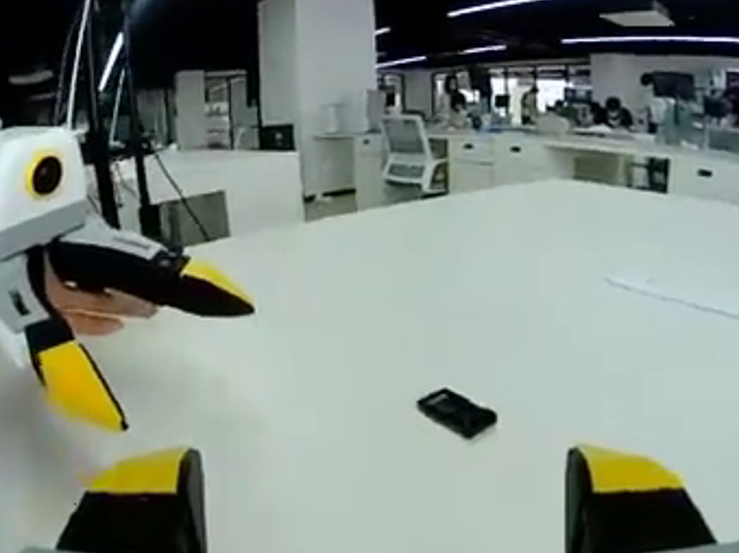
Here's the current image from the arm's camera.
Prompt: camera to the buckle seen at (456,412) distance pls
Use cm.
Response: ~23.3 cm

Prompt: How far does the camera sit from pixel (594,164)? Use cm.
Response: ~285.8 cm

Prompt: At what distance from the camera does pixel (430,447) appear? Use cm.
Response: ~21.4 cm

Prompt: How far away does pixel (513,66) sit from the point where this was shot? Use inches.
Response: ~194.2 in

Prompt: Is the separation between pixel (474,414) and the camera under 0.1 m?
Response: No

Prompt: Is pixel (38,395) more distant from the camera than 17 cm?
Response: Yes

